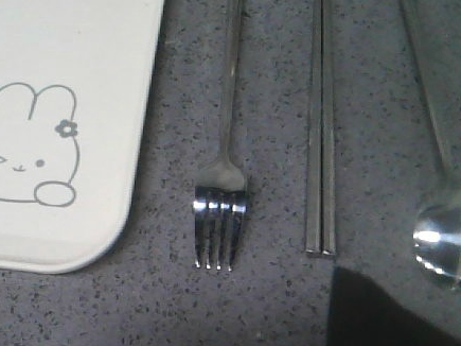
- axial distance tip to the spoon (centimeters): 12.3
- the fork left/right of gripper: right
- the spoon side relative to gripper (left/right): right
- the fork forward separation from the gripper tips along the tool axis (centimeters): 13.3
